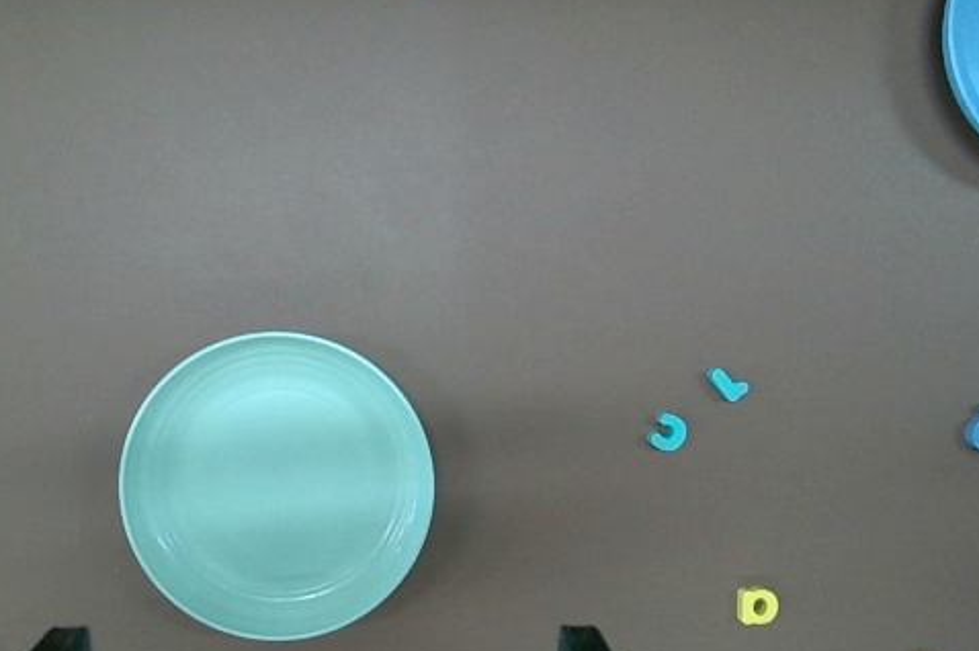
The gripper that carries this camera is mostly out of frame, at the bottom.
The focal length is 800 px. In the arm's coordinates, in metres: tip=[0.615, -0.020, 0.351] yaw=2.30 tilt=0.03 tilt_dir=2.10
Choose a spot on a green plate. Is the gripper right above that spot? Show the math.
Green plate: at (277, 469)
Going straight down, the gripper lands at: (348, 390)
Offset right in the picture ≈ -0.047 m
Offset up in the picture ≈ -0.052 m
Picture right, in the arm's axes = (cos(yaw), sin(yaw)) = (cos(2.30), sin(2.30)) = (-0.666, 0.746)
Picture up, in the arm's axes = (-sin(yaw), cos(yaw)) = (-0.746, -0.666)
Move = offset right × picture right + offset up × picture up = -0.047 × (-0.666, 0.746) + (-0.052) × (-0.746, -0.666) = (0.070, 0.000) m
Goal = tip + move = (0.615, -0.020) + (0.070, 0.000) = (0.685, -0.020) m
Distance to move = √(0.070² + 0.000²) = 0.070 m
Lined up (within 0.02 m)? 0.070 ≥ 0.02, so no
